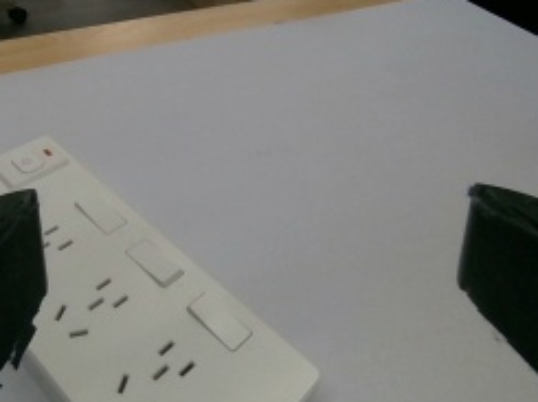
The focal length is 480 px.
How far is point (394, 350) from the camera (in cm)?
24.1
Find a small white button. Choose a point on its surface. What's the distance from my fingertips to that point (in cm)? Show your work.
Where the fingertips would meet: pixel (243, 212), depth ~ 11.4 cm
Small white button: pixel (209, 310), depth ~ 22.0 cm
Forward = object depth - fingertip depth = 22.0 - 11.4 = 10.6 cm
Right of the fingertips ~ -0.6 cm
Down from the fingertips ~ 5.3 cm
Distance = sqrt(forward**2 + right**2 + down**2) = sqrt(10.6**2 + (-0.6)**2 + 5.3**2) = 11.9 cm
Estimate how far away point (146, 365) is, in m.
0.199
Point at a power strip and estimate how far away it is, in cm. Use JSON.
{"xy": [165, 367], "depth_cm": 19.9}
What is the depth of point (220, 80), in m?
0.413
